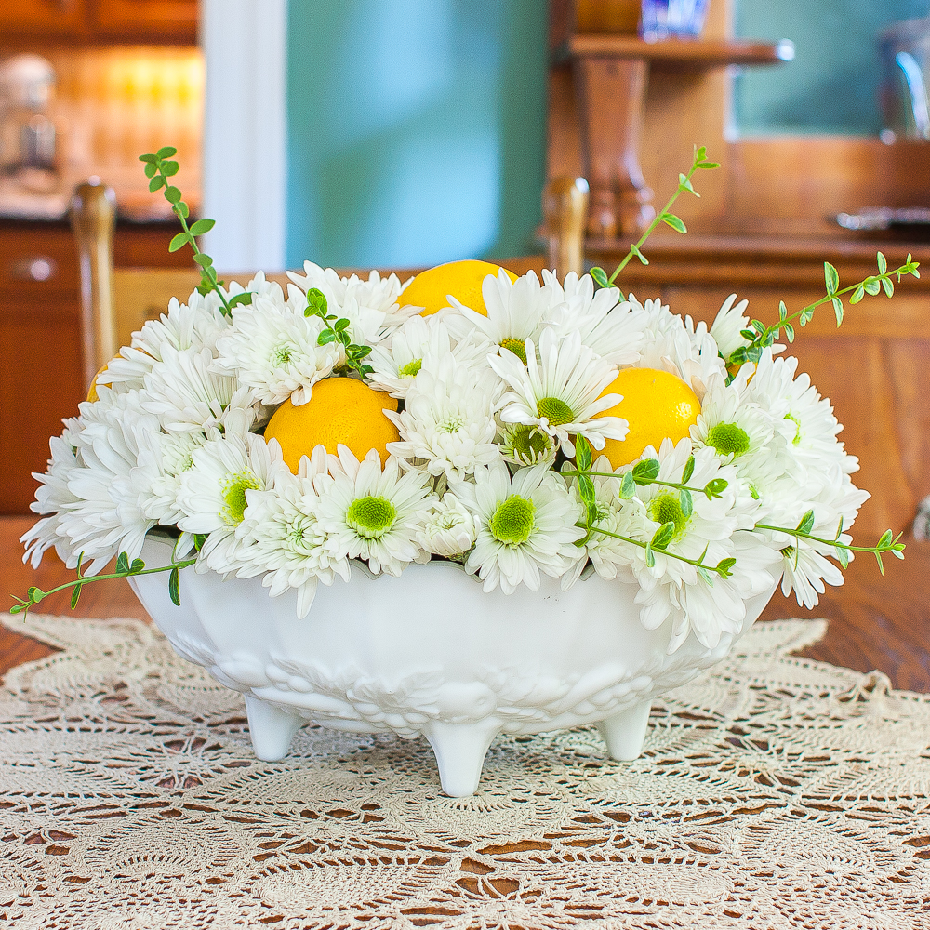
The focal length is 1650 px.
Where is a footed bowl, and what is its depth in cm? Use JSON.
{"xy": [427, 658], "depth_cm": 70.6}
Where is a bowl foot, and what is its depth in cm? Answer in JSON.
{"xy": [460, 752], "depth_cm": 75.0}
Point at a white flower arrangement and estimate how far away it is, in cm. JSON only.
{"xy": [464, 442], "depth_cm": 67.6}
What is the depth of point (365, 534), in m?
0.67
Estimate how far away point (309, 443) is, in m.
0.70
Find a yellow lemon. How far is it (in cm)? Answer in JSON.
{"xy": [335, 421], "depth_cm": 69.7}
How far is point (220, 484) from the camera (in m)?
0.69
